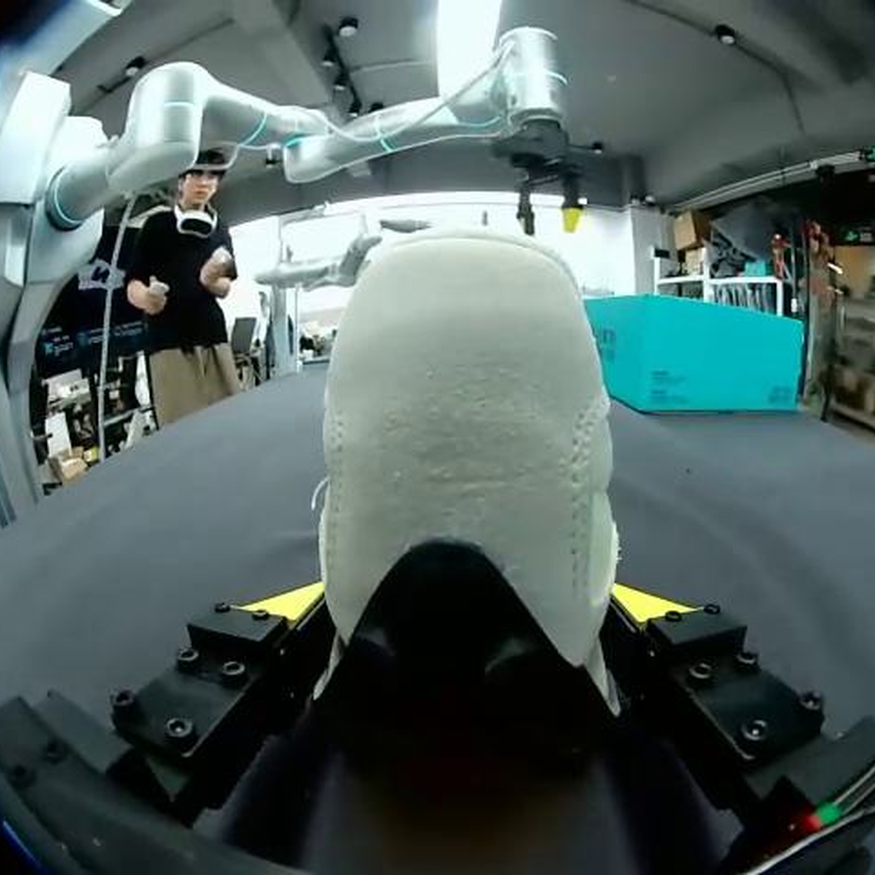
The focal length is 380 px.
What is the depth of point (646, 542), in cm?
17.5
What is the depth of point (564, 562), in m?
0.068
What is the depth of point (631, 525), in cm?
19.1
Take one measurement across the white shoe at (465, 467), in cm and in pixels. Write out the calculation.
Physical span ≈ 5.5 cm
Opposite edges: (327, 466), (612, 470)
Span in the image = √((612 − 327)² + (470 − 466)²) = 285 px
